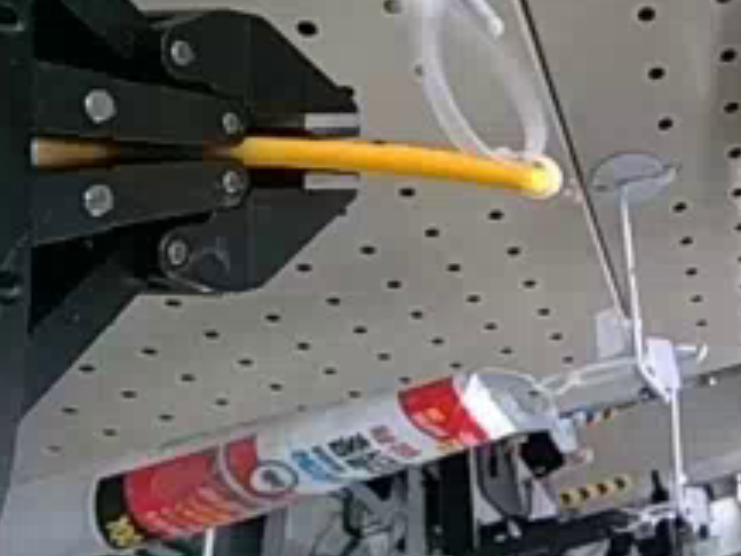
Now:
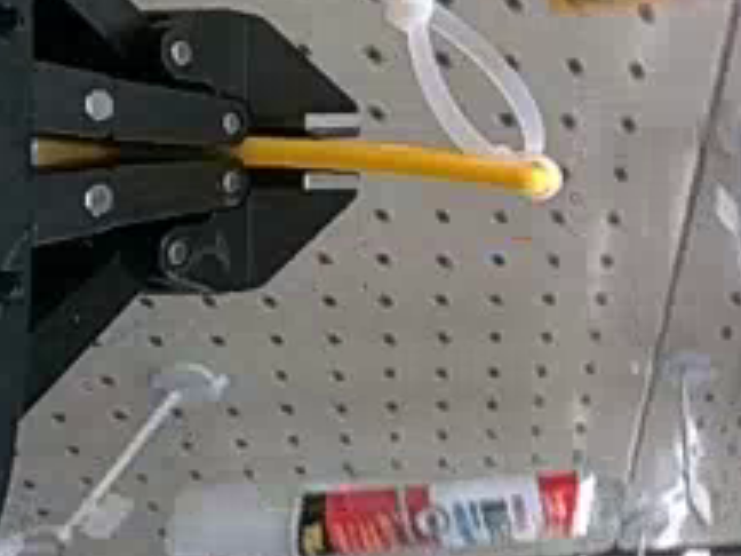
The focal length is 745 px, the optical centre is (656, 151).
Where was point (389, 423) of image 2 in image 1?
[283, 334]
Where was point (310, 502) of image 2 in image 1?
[106, 495]
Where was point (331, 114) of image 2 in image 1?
on the gripper
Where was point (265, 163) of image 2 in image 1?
on the gripper
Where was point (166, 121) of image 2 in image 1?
on the gripper
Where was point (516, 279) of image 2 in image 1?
hidden
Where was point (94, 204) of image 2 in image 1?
on the gripper
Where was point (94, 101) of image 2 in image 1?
on the gripper
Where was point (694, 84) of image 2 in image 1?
out of view
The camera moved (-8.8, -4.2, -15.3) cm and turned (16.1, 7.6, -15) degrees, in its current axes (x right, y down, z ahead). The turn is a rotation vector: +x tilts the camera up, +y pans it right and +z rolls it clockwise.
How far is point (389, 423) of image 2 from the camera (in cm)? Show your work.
Match in image 1: (283, 334)
Lens distortion: small
With the camera's turn undone = (283, 334) rotated by (-16.1, -7.6, 15) degrees = (29, 461)
Parallax in x = 29 - 389 = -360 px
Pixels from centre = 29 - 656 = -627 px
Depth = (focal length × move right - pixels from centre × move ahead) / parallax = (745 × (-8.8) - (-627) × (-15.3)) / (-360) = (-6556 - 9593.1) / (-360) = -16149.1 / (-360) = 44.9 cm
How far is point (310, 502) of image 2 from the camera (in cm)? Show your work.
Match in image 1: (106, 495)
Lens distortion: too large to triangulate
Depth by eye ≈ 33.9 cm
